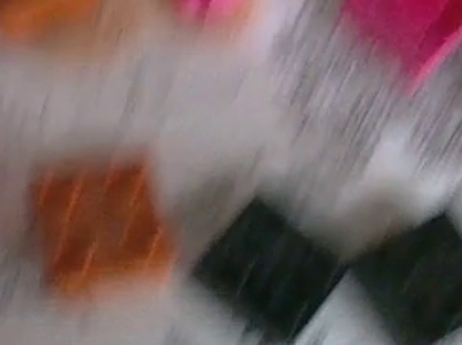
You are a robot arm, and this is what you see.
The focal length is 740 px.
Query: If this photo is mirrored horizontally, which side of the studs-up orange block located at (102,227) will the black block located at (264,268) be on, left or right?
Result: left
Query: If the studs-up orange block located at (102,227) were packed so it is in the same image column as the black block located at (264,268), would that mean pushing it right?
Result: yes
